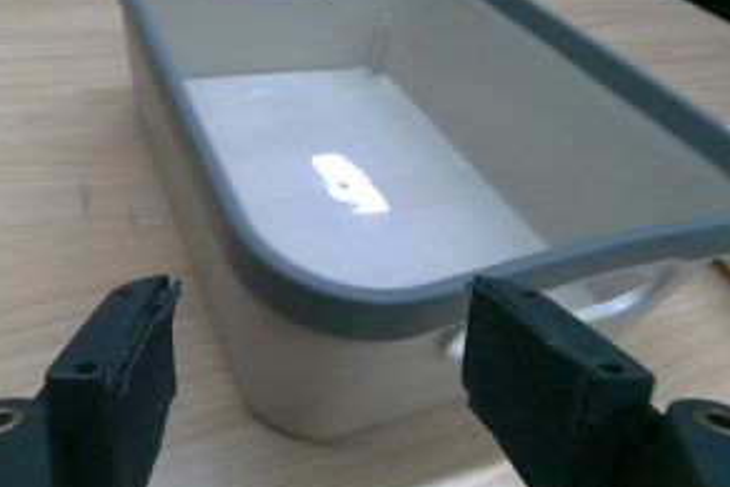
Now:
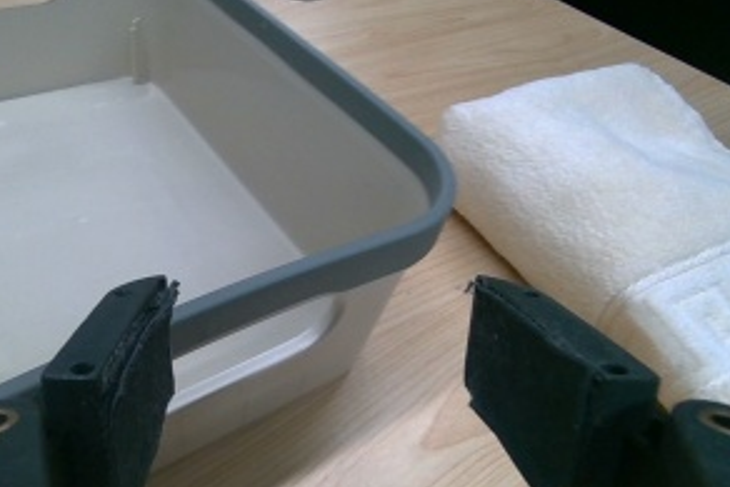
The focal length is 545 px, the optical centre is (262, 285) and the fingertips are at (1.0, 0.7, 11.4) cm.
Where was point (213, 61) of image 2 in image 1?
[474, 57]
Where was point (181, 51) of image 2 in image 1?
[431, 47]
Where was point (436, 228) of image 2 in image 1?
out of view
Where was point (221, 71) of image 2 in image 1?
[481, 67]
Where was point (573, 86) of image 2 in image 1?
out of view
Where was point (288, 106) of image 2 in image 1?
[563, 103]
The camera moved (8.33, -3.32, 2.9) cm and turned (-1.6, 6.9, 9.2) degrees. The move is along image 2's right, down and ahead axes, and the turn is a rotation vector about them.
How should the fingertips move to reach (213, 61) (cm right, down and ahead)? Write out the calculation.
In image 1: (474, 57)
Lens distortion: small
Corrected for the turn = (474, 57) rotated by (1.6, -6.9, -9.2) degrees = (365, 22)
Disparity in x = 365 - 213 = 152 px
Pixels from centre = 365 - 262 = 103 px
Depth = (focal length * move right - pixels from centre * move ahead) / disparity = (545 * 8.33 - 103 * 2.9) / 152 = (4539.85 - 298.7) / 152 = 4241.15 / 152 = 27.9 cm
Right of the camera = (x - centre x) * depth / focal length = (213 - 262) * 27.9 / 545 = -2.5 cm
Down from the camera = (y - centre y) * depth / focal length = (61 - 285) * 27.9 / 545 = -11.5 cm
From the fingertips = (right, down, depth) - fingertips = (-2.5, -11.5, 27.9) - (1.0, 0.7, 11.4) = (-3.5, -12.2, 16.5) cm
Between the fingers? no
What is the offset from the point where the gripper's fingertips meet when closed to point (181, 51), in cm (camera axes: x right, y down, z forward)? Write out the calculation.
In image 1: (431, 47)
Lens distortion: small
Corrected for the turn = (431, 47) rotated by (1.6, -6.9, -9.2) degrees = (323, 16)
Disparity in x = 323 - 181 = 142 px
Pixels from centre = 323 - 262 = 61 px
Depth = (focal length * move right - pixels from centre * move ahead) / disparity = (545 * 8.33 - 61 * 2.9) / 142 = (4539.85 - 176.9) / 142 = 4362.95 / 142 = 30.7 cm
Right of the camera = (x - centre x) * depth / focal length = (181 - 262) * 30.7 / 545 = -4.6 cm
Down from the camera = (y - centre y) * depth / focal length = (51 - 285) * 30.7 / 545 = -13.2 cm
From the fingertips = (right, down, depth) - fingertips = (-4.6, -13.2, 30.7) - (1.0, 0.7, 11.4) = (-5.6, -13.9, 19.3) cm
Between the fingers? no
